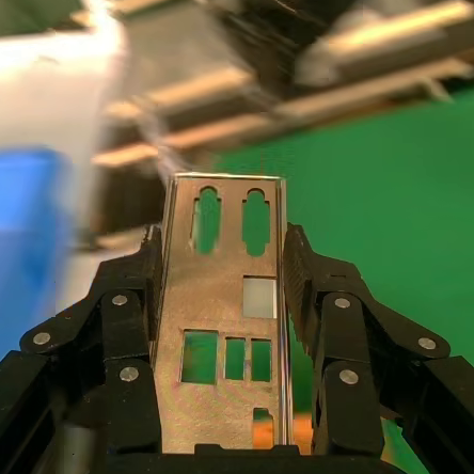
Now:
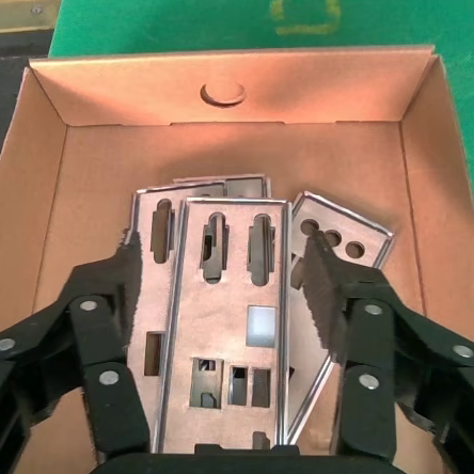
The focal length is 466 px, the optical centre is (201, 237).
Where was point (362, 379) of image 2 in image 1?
on the gripper
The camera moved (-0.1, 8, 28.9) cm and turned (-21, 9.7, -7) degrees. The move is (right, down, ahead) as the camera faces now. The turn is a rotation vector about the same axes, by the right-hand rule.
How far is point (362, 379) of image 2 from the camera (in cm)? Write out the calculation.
In image 1: it moves with the camera, so can't triangulate
Depth by eye ≈ 9.6 cm
